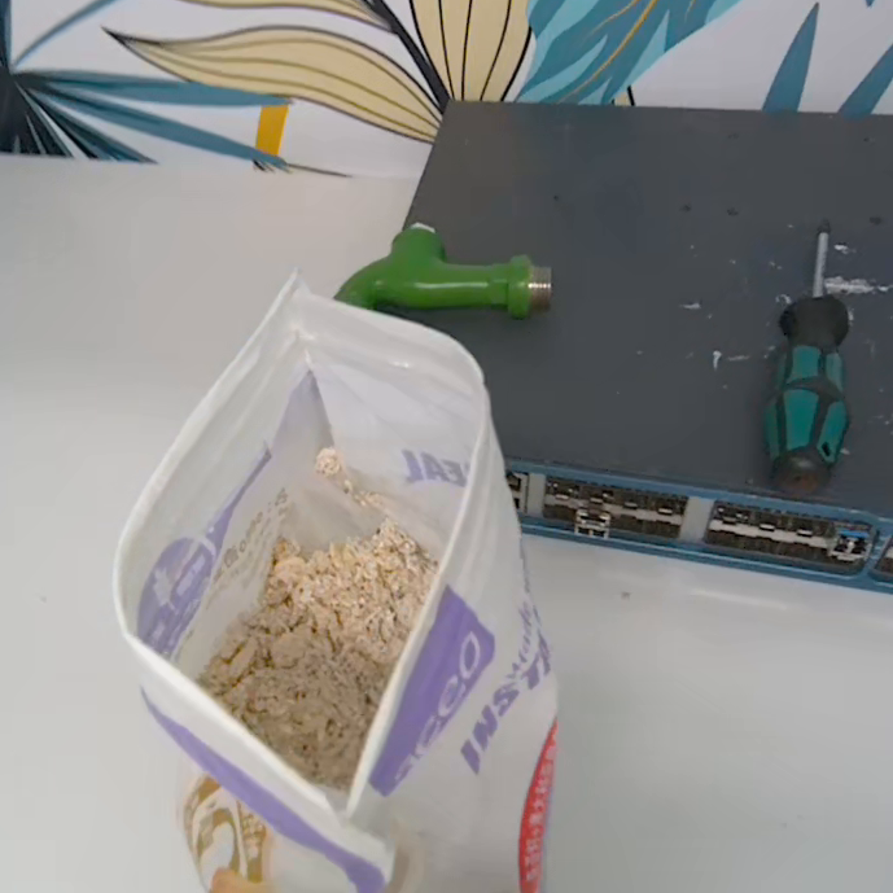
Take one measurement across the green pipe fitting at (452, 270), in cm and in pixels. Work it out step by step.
Physical span ≈ 8.9 cm
Opposite edges: (368, 264), (550, 277)
Span in pixels = √((550 − 368)² + (277 − 264)²) = 182 px
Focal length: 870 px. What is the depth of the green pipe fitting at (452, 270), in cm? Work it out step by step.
Distance from the camera = focal length × physical span ÷ span in pixels = 870 × 8.9 ÷ 182 = 42.5 cm
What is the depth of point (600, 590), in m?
0.382
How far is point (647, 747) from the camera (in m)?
0.337
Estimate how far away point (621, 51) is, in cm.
53.4
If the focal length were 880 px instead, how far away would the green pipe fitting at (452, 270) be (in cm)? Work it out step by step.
Distance from the camera = focal length × physical span ÷ span in pixels = 880 × 8.9 ÷ 182 = 43.0 cm
